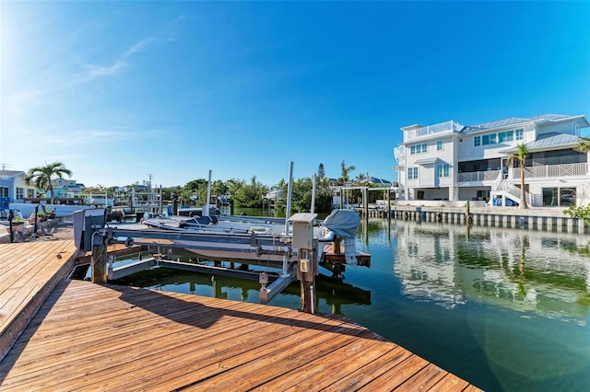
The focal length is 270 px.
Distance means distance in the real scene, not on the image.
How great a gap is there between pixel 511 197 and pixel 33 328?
3056cm

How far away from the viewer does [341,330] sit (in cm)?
339

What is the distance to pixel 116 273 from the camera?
643cm

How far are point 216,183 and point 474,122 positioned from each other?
4924 cm

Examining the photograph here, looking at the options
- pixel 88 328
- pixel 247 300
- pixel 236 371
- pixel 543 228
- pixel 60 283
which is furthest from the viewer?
pixel 543 228

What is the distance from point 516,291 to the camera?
302 inches

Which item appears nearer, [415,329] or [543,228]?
[415,329]

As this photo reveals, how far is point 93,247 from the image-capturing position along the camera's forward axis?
5422 millimetres

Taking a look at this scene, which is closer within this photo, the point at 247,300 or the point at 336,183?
the point at 247,300

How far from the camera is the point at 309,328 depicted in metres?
3.46

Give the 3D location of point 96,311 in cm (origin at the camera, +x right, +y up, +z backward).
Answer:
(-281, -164, -383)

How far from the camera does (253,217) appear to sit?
36.6 ft

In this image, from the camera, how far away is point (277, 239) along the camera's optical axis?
520cm

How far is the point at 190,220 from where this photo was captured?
9531 millimetres

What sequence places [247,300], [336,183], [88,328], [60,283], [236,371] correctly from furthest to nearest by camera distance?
1. [336,183]
2. [247,300]
3. [60,283]
4. [88,328]
5. [236,371]

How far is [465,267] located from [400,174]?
28.7m

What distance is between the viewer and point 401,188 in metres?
35.1

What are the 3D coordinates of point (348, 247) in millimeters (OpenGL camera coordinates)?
(1495, -1469, -7617)

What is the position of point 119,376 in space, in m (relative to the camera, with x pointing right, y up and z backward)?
(-1.53, -1.58, -2.35)

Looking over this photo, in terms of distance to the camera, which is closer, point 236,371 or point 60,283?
point 236,371

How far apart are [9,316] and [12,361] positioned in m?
0.91

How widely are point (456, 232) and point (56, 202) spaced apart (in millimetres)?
33935

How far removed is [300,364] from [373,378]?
0.68 metres
